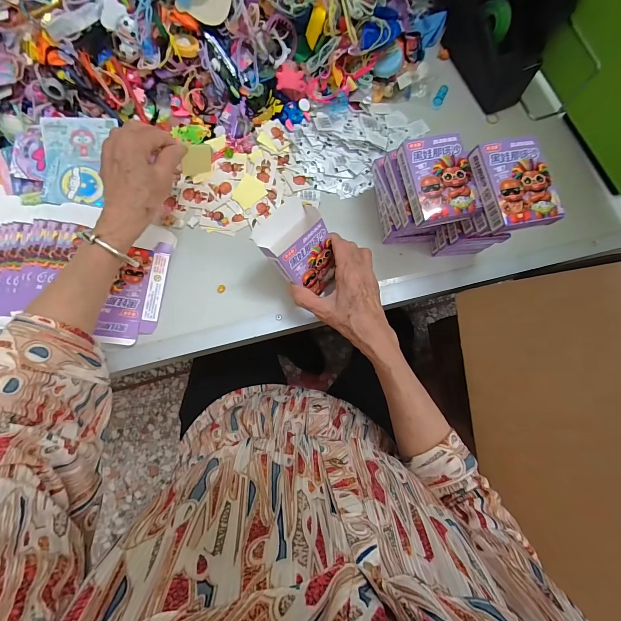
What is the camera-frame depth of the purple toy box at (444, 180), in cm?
33.8
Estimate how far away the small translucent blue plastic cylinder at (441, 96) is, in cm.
47.9
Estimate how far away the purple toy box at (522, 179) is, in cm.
32.0
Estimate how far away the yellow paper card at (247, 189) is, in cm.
42.5
